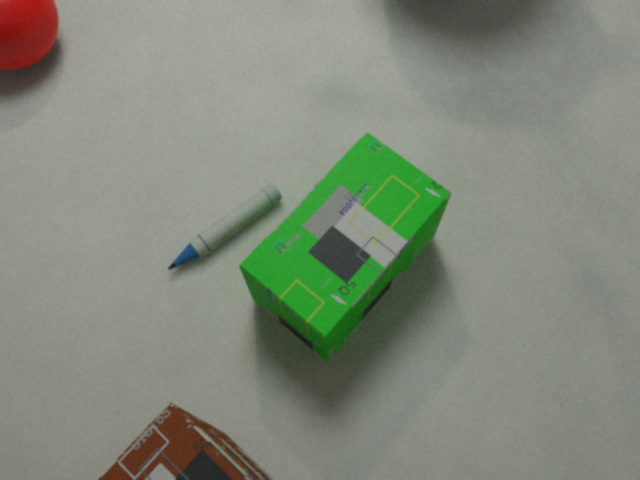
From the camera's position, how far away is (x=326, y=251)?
39.0cm

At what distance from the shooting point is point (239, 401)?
434 millimetres

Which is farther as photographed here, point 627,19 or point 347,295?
point 627,19

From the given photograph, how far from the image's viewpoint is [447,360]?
441 mm

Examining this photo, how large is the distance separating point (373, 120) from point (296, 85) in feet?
0.232

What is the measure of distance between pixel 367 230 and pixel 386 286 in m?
0.059

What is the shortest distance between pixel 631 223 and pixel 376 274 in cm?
22.1

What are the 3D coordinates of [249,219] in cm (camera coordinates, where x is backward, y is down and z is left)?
(-47.2, -1.5, 5.2)

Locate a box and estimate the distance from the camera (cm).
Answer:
(345, 245), 39.1 cm

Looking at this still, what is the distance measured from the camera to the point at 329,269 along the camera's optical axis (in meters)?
0.386

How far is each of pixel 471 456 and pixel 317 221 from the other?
0.184 m

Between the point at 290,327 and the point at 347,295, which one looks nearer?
the point at 347,295

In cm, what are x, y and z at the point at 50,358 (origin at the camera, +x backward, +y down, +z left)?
(-44.7, 8.3, 18.8)

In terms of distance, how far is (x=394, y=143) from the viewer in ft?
1.656

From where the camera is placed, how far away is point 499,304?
1.494ft

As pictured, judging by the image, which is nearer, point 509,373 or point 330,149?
point 509,373

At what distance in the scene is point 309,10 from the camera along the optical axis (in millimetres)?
555

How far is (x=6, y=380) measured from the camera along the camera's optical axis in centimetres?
44.2
